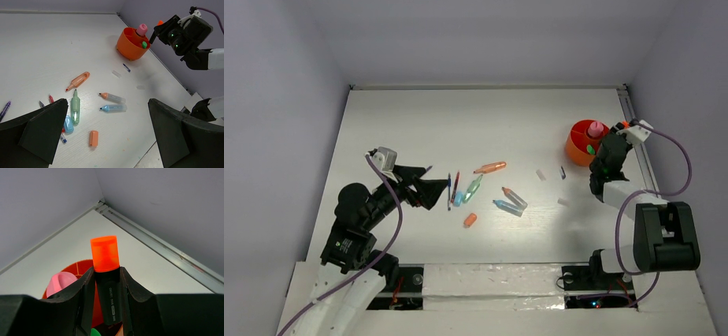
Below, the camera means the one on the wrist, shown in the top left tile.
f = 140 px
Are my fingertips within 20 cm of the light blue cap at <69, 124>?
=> no
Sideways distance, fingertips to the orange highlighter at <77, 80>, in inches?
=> left 4.4 in
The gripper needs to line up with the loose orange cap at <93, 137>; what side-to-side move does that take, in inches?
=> left 1.9 in
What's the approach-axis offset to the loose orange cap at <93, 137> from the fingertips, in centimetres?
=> 4.4 cm
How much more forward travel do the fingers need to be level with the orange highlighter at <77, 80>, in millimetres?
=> 222 mm
